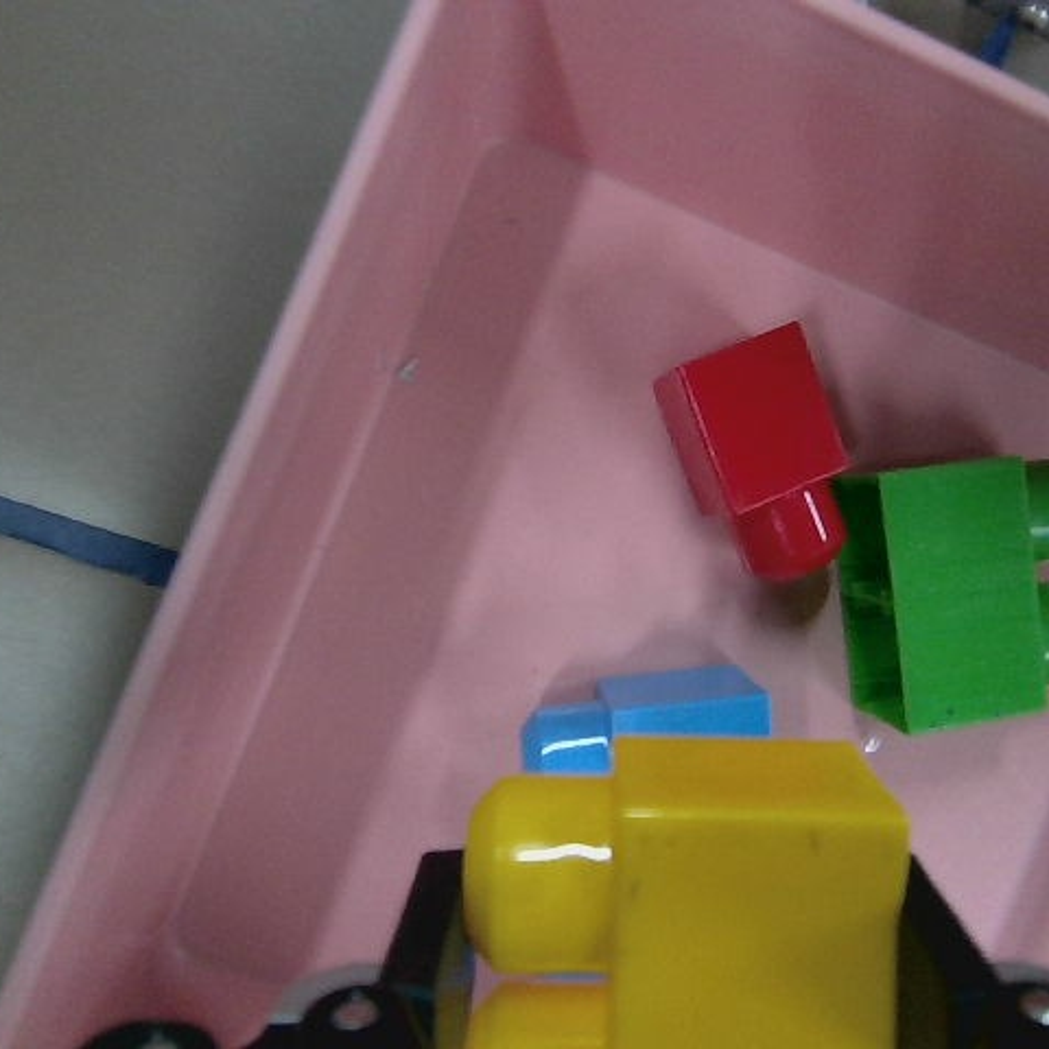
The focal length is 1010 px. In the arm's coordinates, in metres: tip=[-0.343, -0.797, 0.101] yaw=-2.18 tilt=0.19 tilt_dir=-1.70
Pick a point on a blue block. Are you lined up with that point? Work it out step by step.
Blue block: at (652, 717)
Spot straight below the gripper: (681, 892)
Gap right in the picture ≈ 0.011 m (measured parallel to the ground, though from here the point appears left of the landing spot)
Gap up in the picture ≈ 0.012 m
Picture right, in the arm's axes = (cos(yaw), sin(yaw)) = (cos(-2.18), sin(-2.18)) = (-0.572, -0.820)
Picture up, in the arm's axes = (-sin(yaw), cos(yaw)) = (0.820, -0.572)
Move = gap right × picture right + gap up × picture up = 0.011 × (-0.572, -0.820) + 0.012 × (0.820, -0.572) = (0.004, -0.016) m
New position = tip + move = (-0.343, -0.797) + (0.004, -0.016) = (-0.339, -0.813) m
Distance to move = √(0.004² + (-0.016)²) = 0.016 m
Lined up (within 0.02 m)? 0.016 < 0.02, so yes
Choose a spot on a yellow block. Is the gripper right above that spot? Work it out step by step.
Yellow block: at (696, 886)
Spot straight below the gripper: (681, 892)
Gap right in the picture ≈ -0.006 m
Gap up in the picture ≈ 0.014 m
Picture right, in the arm's axes = (cos(yaw), sin(yaw)) = (cos(-2.18), sin(-2.18)) = (-0.572, -0.820)
Picture up, in the arm's axes = (-sin(yaw), cos(yaw)) = (0.820, -0.572)
Move = gap right × picture right + gap up × picture up = -0.006 × (-0.572, -0.820) + 0.014 × (0.820, -0.572) = (0.015, -0.003) m
New position = tip + move = (-0.343, -0.797) + (0.015, -0.003) = (-0.328, -0.800) m
Distance to move = √(0.015² + (-0.003)²) = 0.015 m
Lined up (within 0.02 m)? 0.015 < 0.02, so yes
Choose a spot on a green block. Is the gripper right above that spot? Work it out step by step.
Green block: at (958, 593)
Spot straight below the gripper: (681, 892)
Gap right in the picture ≈ 0.084 m
Gap up in the picture ≈ 0.039 m
Picture right, in the arm's axes = (cos(yaw), sin(yaw)) = (cos(-2.18), sin(-2.18)) = (-0.572, -0.820)
Picture up, in the arm's axes = (-sin(yaw), cos(yaw)) = (0.820, -0.572)
Move = gap right × picture right + gap up × picture up = 0.084 × (-0.572, -0.820) + 0.039 × (0.820, -0.572) = (-0.016, -0.091) m
New position = tip + move = (-0.343, -0.797) + (-0.016, -0.091) = (-0.359, -0.888) m
Distance to move = √((-0.016)² + (-0.091)²) = 0.092 m
Lined up (within 0.02 m)? 0.092 ≥ 0.02, so no
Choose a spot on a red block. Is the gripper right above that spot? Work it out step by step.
Red block: at (755, 438)
Spot straight below the gripper: (681, 892)
Gap right in the picture ≈ 0.036 m
Gap up in the picture ≈ 0.076 m
Picture right, in the arm's axes = (cos(yaw), sin(yaw)) = (cos(-2.18), sin(-2.18)) = (-0.572, -0.820)
Picture up, in the arm's axes = (-sin(yaw), cos(yaw)) = (0.820, -0.572)
Move = gap right × picture right + gap up × picture up = 0.036 × (-0.572, -0.820) + 0.076 × (0.820, -0.572) = (0.042, -0.073) m
New position = tip + move = (-0.343, -0.797) + (0.042, -0.073) = (-0.301, -0.870) m
Distance to move = √(0.042² + (-0.073)²) = 0.084 m
Lined up (within 0.02 m)? 0.084 ≥ 0.02, so no
